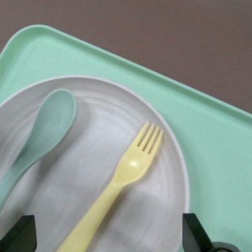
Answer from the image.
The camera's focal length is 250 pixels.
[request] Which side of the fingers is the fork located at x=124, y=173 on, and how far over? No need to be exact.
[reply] 1 centimeter right
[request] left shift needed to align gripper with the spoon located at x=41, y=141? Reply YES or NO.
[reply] YES
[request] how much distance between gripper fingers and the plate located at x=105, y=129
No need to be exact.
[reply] 10 centimeters
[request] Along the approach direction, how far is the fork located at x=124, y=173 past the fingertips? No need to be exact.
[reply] 5 centimeters
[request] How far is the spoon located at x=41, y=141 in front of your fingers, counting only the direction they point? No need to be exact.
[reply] 7 centimeters
